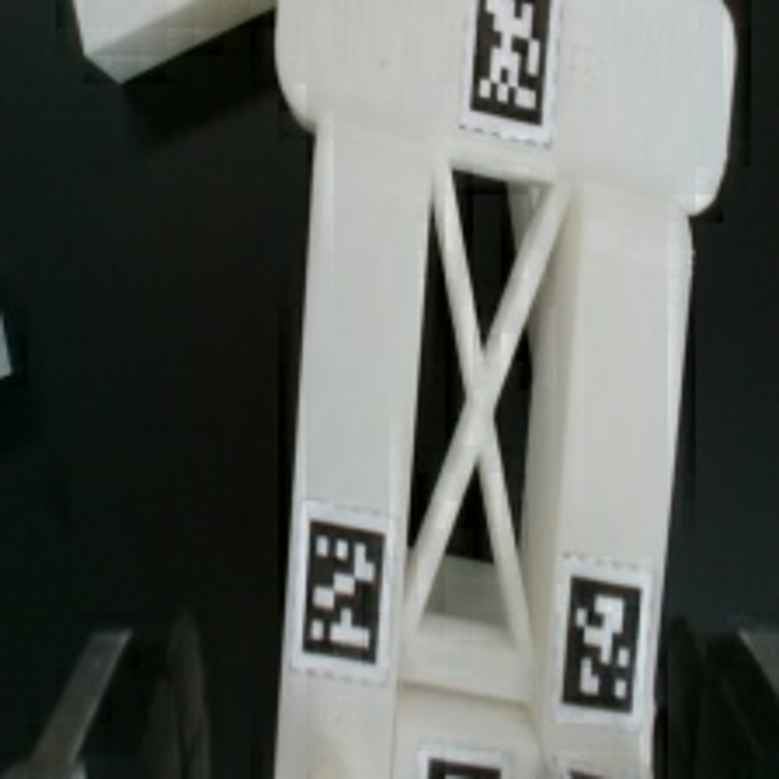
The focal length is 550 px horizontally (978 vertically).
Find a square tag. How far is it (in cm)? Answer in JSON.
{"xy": [346, 554], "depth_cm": 14.4}
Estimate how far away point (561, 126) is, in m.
0.15
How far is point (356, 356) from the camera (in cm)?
14.0
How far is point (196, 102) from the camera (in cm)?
22.8
